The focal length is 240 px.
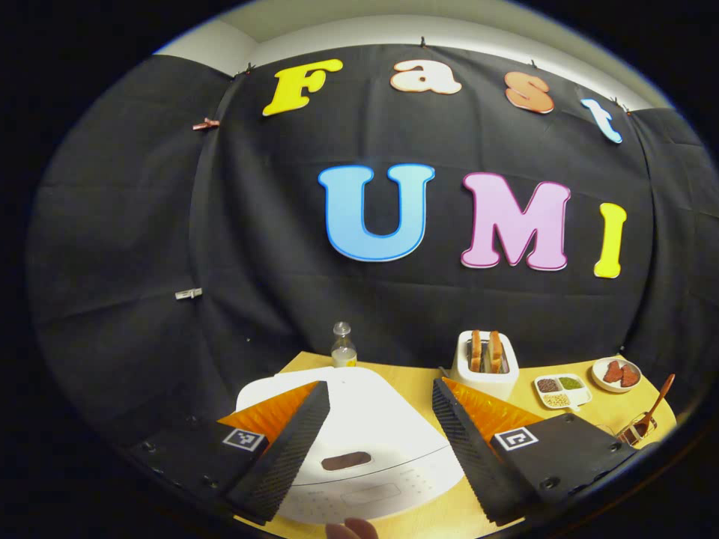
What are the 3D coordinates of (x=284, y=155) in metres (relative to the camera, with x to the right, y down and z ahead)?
(-0.244, -0.412, 0.660)

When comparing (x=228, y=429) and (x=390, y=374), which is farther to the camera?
(x=390, y=374)

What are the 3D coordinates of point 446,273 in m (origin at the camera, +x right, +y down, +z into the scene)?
(0.240, 0.012, 0.629)

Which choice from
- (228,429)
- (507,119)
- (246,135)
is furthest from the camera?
(246,135)

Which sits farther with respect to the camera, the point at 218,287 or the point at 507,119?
the point at 218,287

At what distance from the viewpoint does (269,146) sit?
66.3 centimetres

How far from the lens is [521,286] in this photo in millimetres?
582

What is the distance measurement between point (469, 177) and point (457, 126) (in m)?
0.19

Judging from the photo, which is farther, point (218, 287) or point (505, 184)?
point (218, 287)

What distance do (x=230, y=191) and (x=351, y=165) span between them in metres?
0.44

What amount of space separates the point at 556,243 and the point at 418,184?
0.47 meters

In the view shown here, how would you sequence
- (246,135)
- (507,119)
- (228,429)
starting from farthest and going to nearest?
(246,135)
(507,119)
(228,429)

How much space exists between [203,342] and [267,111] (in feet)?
3.27

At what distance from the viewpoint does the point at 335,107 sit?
1.968ft

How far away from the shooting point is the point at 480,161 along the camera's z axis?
552 millimetres

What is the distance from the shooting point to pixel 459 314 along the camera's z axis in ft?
2.10

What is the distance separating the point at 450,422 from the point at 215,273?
0.89 metres

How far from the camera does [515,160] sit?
0.52 m

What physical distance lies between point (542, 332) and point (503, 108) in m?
0.84

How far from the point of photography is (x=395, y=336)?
691mm

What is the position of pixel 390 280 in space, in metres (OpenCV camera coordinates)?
(0.087, 0.034, 0.664)

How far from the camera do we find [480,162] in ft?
1.81

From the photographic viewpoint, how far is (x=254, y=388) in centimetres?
31.2
